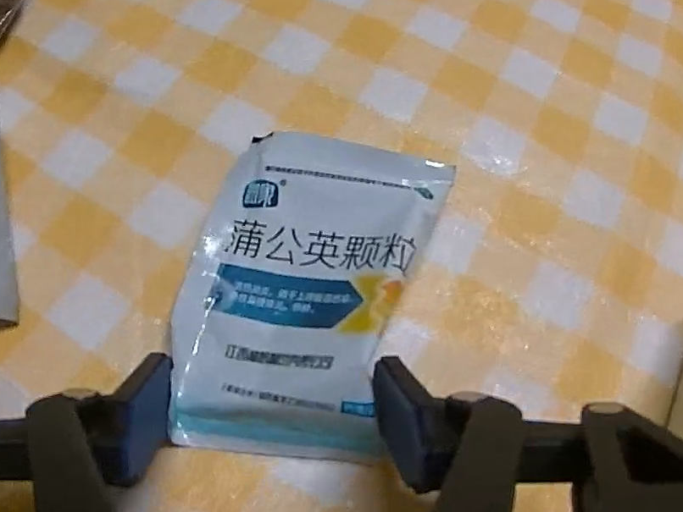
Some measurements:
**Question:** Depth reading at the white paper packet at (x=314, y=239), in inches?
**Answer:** About 6.8 in

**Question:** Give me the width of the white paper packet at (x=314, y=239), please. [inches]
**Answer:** About 2.2 in

